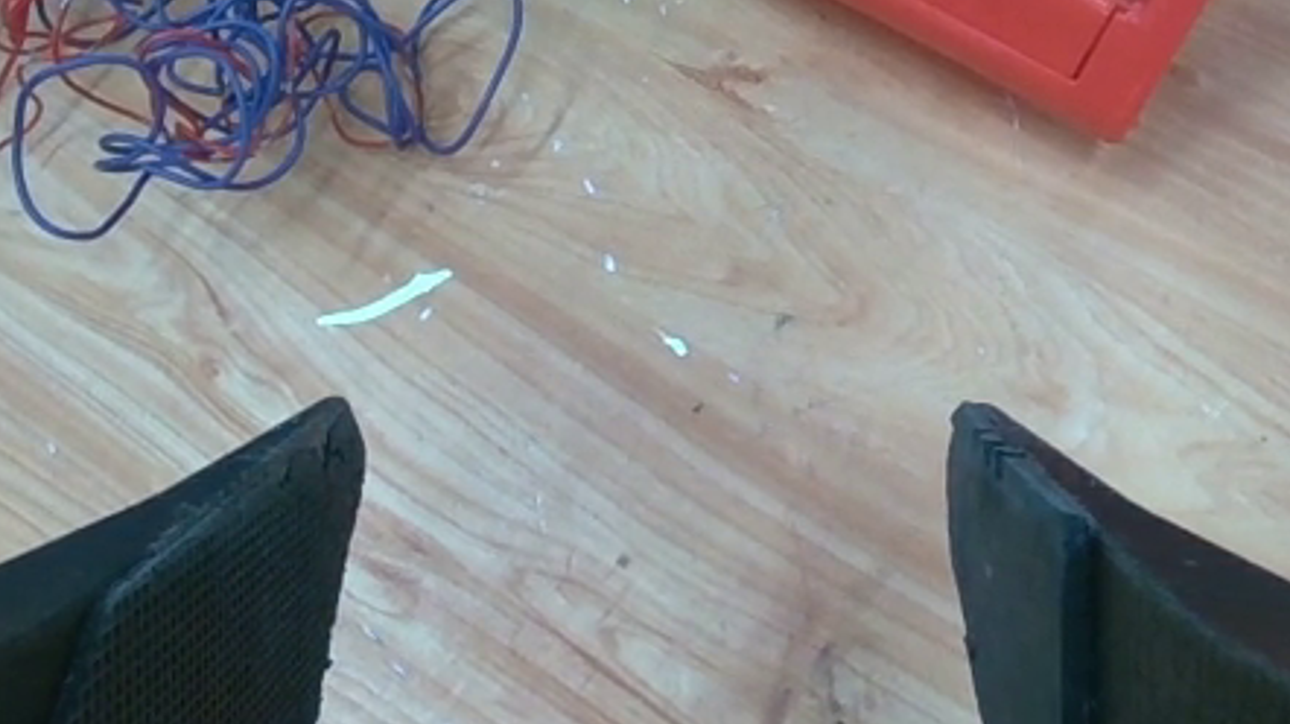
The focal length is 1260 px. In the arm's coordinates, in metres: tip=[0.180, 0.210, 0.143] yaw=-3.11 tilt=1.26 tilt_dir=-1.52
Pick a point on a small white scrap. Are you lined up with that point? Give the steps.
Small white scrap: at (421, 287)
Spot straight below the gripper: (727, 600)
Error right in the image: about -0.074 m
Error up in the image: about 0.075 m
Image right, in the arm's axes = (cos(yaw), sin(yaw)) = (cos(-3.11), sin(-3.11)) = (-1.000, -0.032)
Image up, in the arm's axes = (-sin(yaw), cos(yaw)) = (0.032, -1.000)
Move = error right * image right + error up * image up = -0.074 * (-1.000, -0.032) + 0.075 * (0.032, -1.000) = (0.076, -0.073) m
Target = tip + move = (0.180, 0.210) + (0.076, -0.073) = (0.256, 0.137) m
Length of the move = sqrt(0.076^2 + (-0.073)^2) = 0.105 m
Lined up (within 0.02 m)? 0.105 >= 0.02, so no
